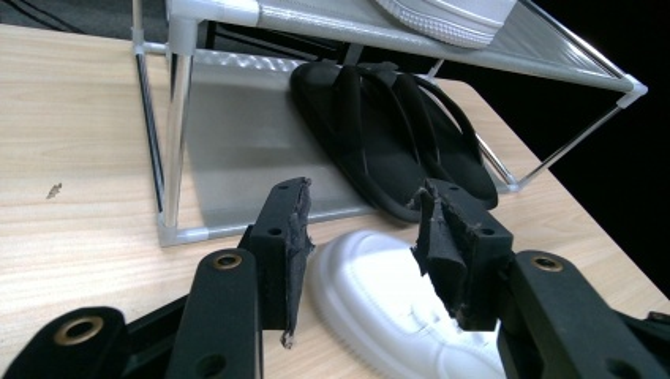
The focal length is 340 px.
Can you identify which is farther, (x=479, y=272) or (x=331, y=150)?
(x=331, y=150)

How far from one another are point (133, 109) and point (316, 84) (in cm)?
21.7

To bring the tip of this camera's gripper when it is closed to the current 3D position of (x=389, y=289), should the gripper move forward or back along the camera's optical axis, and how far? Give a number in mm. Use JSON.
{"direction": "forward", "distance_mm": 135}

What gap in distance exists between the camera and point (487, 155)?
53.7 centimetres

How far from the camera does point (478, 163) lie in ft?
1.469

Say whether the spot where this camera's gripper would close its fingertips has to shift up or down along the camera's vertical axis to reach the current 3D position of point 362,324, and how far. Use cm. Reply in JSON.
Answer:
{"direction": "down", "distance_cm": 8.8}

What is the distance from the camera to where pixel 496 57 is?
0.240 meters

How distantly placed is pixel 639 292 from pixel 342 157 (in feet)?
1.492

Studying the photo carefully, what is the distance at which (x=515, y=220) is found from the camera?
466 millimetres

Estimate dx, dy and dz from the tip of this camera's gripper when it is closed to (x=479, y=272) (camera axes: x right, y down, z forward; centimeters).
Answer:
(2.3, 1.1, -3.6)

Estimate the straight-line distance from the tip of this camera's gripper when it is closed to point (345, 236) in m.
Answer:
0.168

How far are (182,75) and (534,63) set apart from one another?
0.253 m

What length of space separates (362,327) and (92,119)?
0.983 ft

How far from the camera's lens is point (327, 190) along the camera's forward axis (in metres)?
0.359

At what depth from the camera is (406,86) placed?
1.457 feet

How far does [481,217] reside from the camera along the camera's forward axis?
0.276 ft

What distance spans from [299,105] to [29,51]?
0.892ft

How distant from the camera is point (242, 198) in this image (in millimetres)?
314

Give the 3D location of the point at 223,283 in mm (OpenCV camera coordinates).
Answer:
(-21, 17, 64)

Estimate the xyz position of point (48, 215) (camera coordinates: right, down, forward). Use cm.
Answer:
(-20.8, 1.9, 24.7)

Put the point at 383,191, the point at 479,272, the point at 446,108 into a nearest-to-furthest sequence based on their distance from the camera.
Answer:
the point at 479,272 < the point at 383,191 < the point at 446,108

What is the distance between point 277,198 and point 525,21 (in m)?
0.424

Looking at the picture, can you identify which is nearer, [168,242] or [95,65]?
[168,242]

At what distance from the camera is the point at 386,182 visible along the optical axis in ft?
1.162

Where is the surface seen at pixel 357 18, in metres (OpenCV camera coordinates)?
(0.013, -0.096, 0.191)

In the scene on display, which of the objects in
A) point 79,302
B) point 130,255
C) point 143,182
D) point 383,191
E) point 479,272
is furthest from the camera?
point 383,191

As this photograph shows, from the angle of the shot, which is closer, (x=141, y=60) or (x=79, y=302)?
(x=79, y=302)
